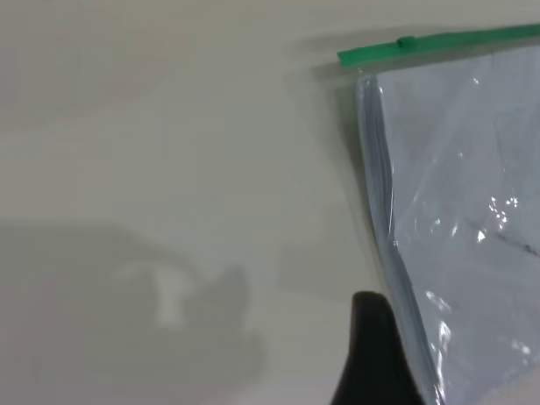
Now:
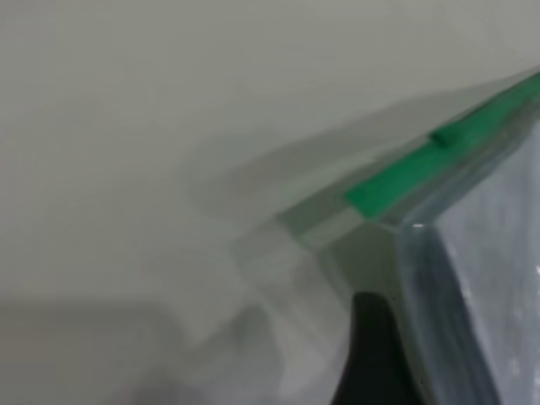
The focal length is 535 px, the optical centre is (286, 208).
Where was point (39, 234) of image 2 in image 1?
[203, 64]
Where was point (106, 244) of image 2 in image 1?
[229, 75]
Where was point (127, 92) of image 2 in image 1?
[250, 8]
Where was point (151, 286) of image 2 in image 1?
[245, 99]
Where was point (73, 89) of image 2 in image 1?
[226, 2]
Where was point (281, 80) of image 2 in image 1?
[332, 14]
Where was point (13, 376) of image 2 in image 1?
[185, 117]
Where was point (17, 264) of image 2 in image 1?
[193, 74]
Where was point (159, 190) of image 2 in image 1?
[257, 57]
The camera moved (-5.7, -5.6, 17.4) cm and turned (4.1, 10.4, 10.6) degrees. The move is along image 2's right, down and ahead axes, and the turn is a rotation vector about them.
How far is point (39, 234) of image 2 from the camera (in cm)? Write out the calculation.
Match in image 1: (203, 64)
Lens distortion: small
With the camera's turn undone = (203, 64) rotated by (-4.1, -10.4, -10.6) degrees = (79, 125)
Shift in y = 125 - 234 = -109 px
Pixels from centre = 125 - 208 = -83 px
Depth = (focal length * move down - pixels from centre * move ahead) / shift = (535 * (-5.6) - (-83) * 17.4) / (-109) = (-2996 - (-1444.2)) / (-109) = -1551.8 / (-109) = 14.2 cm
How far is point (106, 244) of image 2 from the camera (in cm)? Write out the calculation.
Match in image 1: (229, 75)
Lens distortion: small
With the camera's turn undone = (229, 75) rotated by (-4.1, -10.4, -10.6) degrees = (109, 132)
Shift in y = 132 - 244 = -112 px
Pixels from centre = 132 - 208 = -76 px
Depth = (focal length * move down - pixels from centre * move ahead) / shift = (535 * (-5.6) - (-76) * 17.4) / (-112) = (-2996 - (-1322.4)) / (-112) = -1673.6 / (-112) = 14.9 cm
